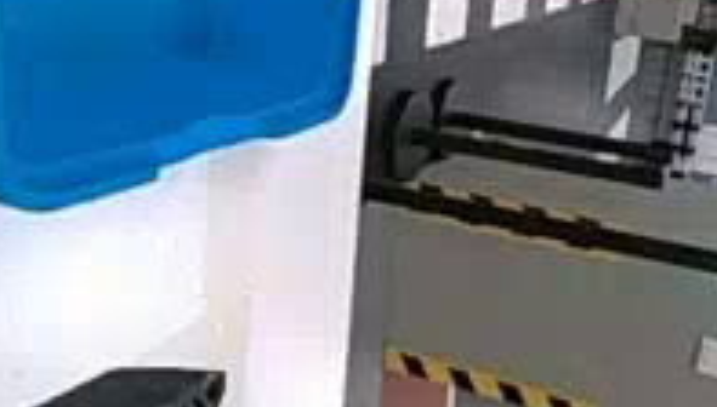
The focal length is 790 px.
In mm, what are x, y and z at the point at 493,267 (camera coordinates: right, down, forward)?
(471, 221, 2716)

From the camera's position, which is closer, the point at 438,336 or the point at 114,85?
the point at 114,85

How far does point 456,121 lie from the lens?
3.000 metres

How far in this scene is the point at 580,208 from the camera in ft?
8.698

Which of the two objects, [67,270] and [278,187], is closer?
[67,270]

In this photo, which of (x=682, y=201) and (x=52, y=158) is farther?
(x=682, y=201)

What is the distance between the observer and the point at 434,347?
9.516ft

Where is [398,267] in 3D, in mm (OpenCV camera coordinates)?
(156, 227, 2894)

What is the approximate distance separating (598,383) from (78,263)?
249.2 centimetres

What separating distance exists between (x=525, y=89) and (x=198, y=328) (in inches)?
151.12

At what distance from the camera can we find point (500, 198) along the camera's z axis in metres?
2.720

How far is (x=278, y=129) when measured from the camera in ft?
1.345

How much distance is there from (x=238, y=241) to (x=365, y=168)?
2.009 metres

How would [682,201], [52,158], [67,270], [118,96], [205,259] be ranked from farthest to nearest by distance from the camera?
[682,201] → [205,259] → [67,270] → [118,96] → [52,158]

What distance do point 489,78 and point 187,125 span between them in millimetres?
3289

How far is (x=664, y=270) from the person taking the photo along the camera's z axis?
7.959 feet

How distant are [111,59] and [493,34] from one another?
318.4 cm

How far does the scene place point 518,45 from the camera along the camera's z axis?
12.576 ft

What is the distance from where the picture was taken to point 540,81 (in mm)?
4405

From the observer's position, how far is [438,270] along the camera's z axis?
9.259 ft

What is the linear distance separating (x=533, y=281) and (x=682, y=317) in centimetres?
51.0

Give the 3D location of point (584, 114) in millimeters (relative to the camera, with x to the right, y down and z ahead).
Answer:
(1755, -692, 5918)

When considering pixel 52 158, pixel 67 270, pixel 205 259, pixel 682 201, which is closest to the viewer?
pixel 52 158
